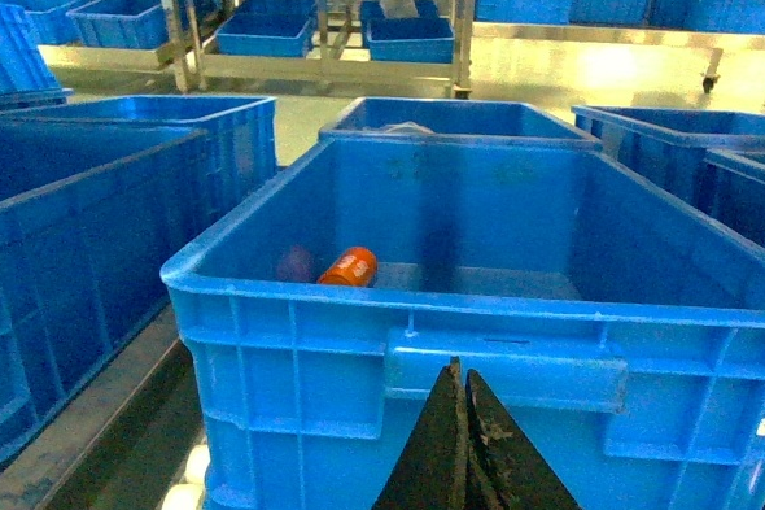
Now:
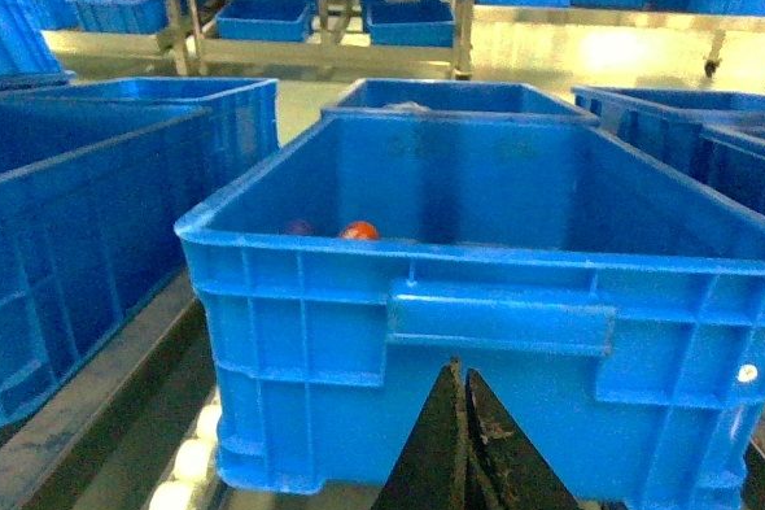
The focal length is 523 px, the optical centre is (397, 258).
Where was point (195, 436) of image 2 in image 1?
[183, 481]
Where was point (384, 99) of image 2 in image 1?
[383, 119]
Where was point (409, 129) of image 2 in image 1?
[408, 152]
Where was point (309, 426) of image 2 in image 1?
[301, 479]
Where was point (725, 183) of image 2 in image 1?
[731, 211]
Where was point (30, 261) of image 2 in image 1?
[13, 297]
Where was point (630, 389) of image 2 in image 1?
[642, 443]
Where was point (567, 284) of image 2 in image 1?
[575, 336]
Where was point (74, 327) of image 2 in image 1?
[60, 362]
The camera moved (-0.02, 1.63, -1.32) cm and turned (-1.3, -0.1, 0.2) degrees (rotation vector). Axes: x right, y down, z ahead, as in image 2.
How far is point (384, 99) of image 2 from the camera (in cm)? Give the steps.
Same point in image 1: (383, 119)
Lens distortion: small
Corrected for the turn = (383, 119) rotated by (1.3, 0.1, -0.2) degrees = (383, 106)
Shift in y = 106 - 99 = 7 px, too small to triangulate
Depth ~ 104.0 cm
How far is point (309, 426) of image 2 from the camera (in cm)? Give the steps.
Same point in image 1: (301, 479)
Lens distortion: small
Corrected for the turn = (301, 479) rotated by (1.3, 0.1, -0.2) degrees = (304, 465)
Shift in y = 465 - 426 = 39 px
Pixels from centre = 465 - 258 = 207 px
Depth = (focal length * move down - pixels from centre * move ahead) / shift = (523 * 1.63 - 207 * (-1.32)) / 39 = (852.49 - (-273.24)) / 39 = 1125.73 / 39 = 28.9 cm
